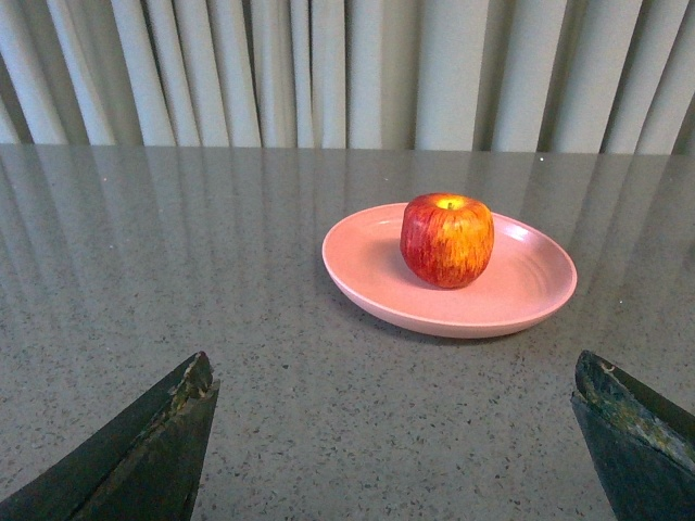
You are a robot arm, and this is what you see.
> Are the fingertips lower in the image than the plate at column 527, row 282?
yes
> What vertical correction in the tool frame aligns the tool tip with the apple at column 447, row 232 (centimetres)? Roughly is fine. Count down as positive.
6
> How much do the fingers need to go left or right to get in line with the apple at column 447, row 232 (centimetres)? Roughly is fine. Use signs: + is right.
6
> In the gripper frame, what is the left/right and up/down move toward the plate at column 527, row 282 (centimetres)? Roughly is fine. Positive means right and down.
[13, 11]
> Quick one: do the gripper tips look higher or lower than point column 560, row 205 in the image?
lower
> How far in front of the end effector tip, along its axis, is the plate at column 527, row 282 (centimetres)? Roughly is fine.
21
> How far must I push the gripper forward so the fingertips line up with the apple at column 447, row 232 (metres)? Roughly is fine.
0.19
